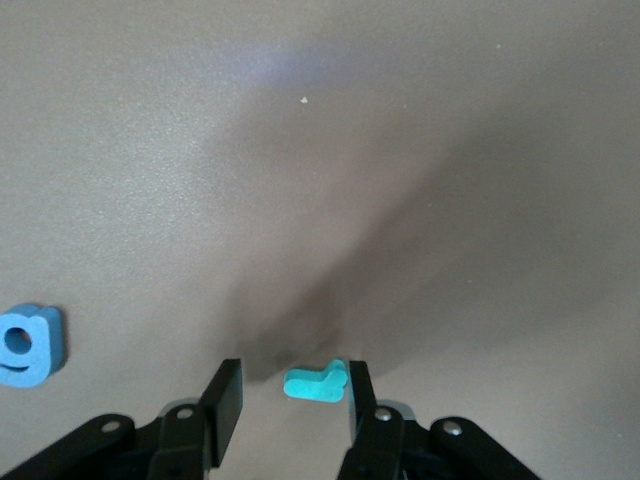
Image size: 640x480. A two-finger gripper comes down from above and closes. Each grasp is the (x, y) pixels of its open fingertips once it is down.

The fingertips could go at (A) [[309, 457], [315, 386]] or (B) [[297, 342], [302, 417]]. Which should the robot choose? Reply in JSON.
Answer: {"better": "B", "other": "finger_hits_object"}

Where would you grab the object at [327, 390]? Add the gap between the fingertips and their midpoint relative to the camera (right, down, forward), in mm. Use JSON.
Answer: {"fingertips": [[309, 413], [316, 336]], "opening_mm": 37, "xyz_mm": [-4, 58, 166]}

